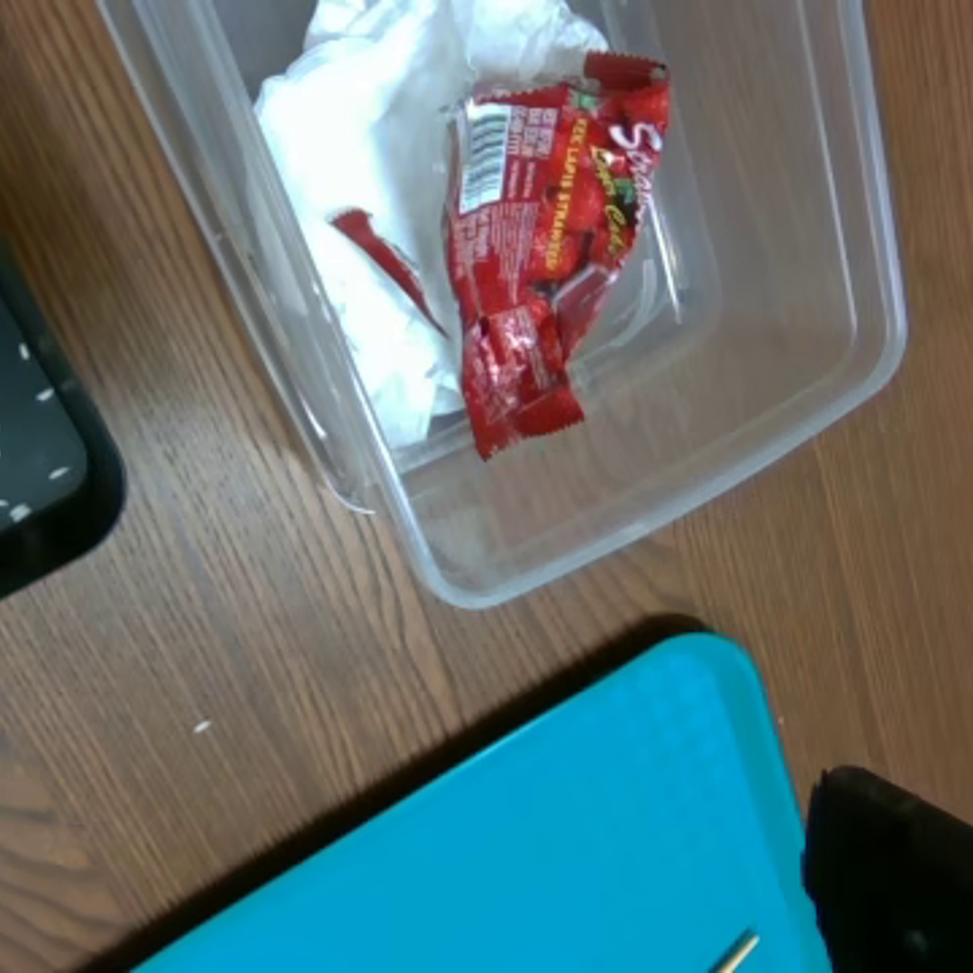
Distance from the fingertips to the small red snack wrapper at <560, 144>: 227mm.
